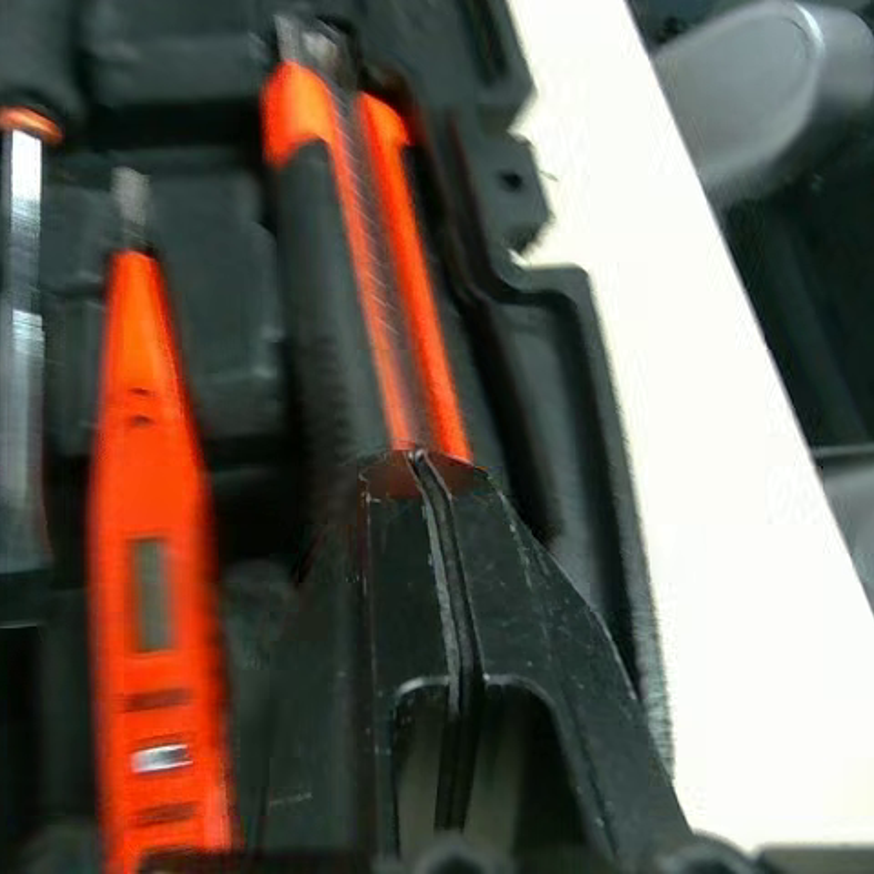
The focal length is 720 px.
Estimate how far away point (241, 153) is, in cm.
15.1
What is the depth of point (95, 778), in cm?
10.4
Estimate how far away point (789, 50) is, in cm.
32.4
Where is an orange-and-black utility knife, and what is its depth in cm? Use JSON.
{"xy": [164, 800], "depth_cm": 9.8}
